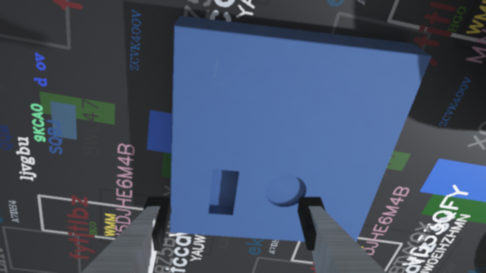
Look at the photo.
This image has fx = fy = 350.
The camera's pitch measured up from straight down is 31°.
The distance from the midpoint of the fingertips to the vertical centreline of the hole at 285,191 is 6.9 centimetres.
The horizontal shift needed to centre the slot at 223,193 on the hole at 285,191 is 4.1 centimetres.
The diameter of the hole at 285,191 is 2.7 centimetres.
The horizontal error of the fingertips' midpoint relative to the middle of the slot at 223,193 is 6.2 centimetres.
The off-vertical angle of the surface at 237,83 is 90°.
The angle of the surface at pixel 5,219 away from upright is 90°.
